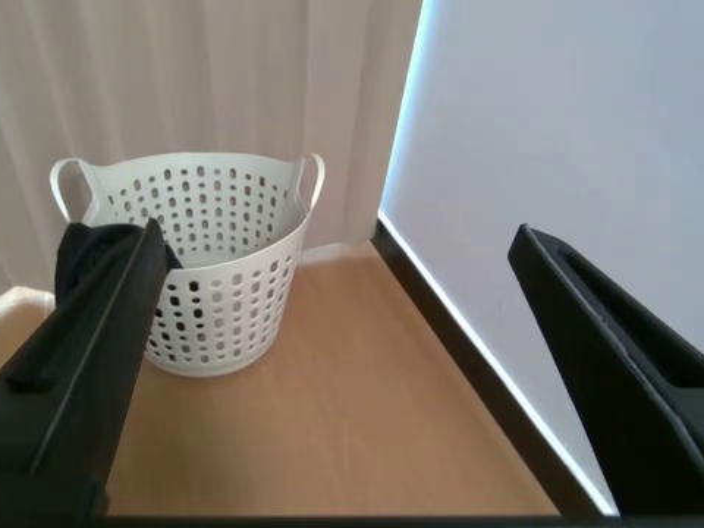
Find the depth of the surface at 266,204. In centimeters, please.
Roughly 102.9 cm.
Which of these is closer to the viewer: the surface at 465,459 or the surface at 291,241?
Pretty sure it's the surface at 291,241.
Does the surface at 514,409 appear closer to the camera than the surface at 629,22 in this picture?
No
